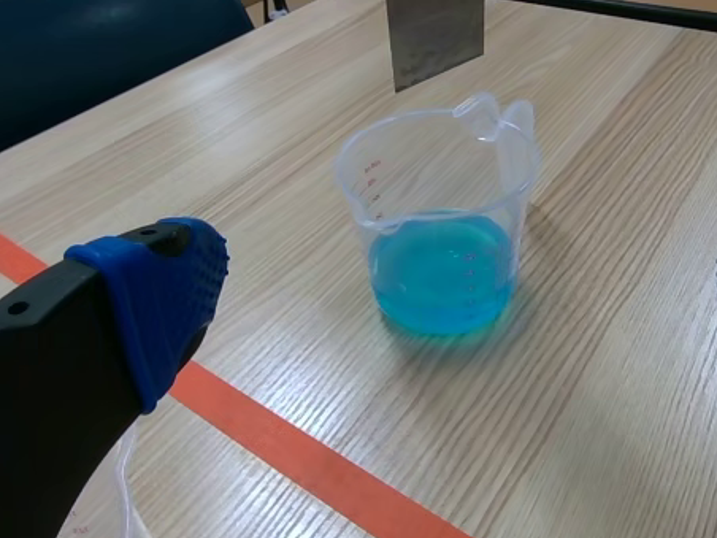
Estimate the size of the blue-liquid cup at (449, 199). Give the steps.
Actual size ≈ 11.2 cm
Edges: (426, 111), (483, 326)
Size in the image = sqrt((483 - 426)^2 + (326 - 111)^2) = 222 px
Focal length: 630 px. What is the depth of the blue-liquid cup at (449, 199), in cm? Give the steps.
Depth = focal length * actual size / size in the image = 630 * 11.2 / 222 = 31.8 cm
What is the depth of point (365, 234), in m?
0.278
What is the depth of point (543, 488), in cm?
24.8
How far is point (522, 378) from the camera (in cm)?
29.1
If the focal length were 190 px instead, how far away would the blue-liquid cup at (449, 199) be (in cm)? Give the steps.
Depth = focal length * actual size / size in the image = 190 * 11.2 / 222 = 9.6 cm
